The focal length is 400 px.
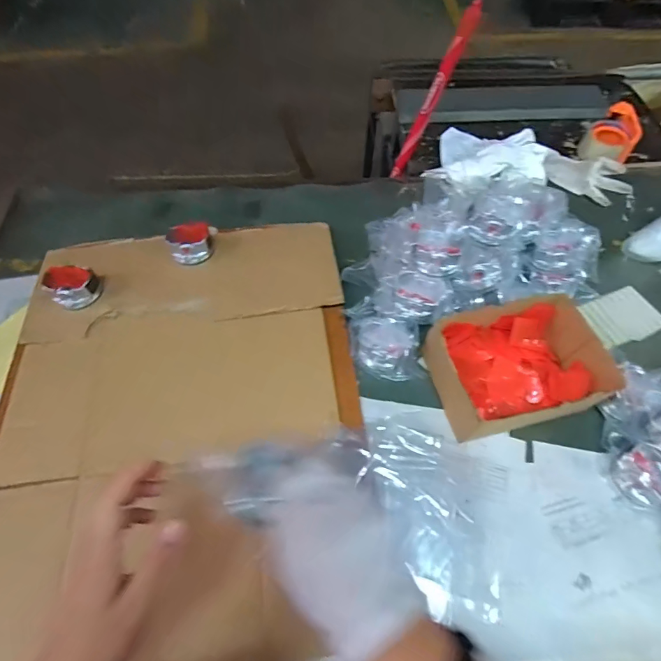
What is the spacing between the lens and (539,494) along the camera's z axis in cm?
51.3

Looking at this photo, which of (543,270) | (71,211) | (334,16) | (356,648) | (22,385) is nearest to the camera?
(356,648)

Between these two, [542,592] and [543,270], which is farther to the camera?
[543,270]

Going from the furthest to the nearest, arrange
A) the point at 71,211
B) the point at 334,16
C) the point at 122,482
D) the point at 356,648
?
the point at 334,16
the point at 71,211
the point at 122,482
the point at 356,648

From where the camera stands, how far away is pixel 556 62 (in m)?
1.198

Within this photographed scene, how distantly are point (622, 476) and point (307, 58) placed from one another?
1.850 meters

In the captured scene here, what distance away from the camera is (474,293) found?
599 millimetres

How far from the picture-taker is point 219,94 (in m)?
1.659

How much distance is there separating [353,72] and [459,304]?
5.557 feet

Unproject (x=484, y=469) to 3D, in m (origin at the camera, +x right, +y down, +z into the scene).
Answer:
(0.202, 0.183, 0.528)

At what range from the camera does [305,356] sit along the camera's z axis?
0.616 m

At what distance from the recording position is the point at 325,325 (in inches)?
24.65

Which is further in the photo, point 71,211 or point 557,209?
point 71,211

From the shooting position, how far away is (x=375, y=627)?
0.257m

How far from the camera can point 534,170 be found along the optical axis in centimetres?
75.5

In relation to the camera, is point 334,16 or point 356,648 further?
point 334,16

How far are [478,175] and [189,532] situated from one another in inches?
29.19

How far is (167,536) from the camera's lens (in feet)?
0.944

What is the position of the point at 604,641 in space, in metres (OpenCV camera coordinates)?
(0.297, 0.338, 0.436)

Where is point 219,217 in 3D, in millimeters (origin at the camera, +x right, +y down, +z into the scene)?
(-210, -214, 763)

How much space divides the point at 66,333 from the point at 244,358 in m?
0.286

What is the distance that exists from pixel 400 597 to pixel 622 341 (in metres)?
0.567

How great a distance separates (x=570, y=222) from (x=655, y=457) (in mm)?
347
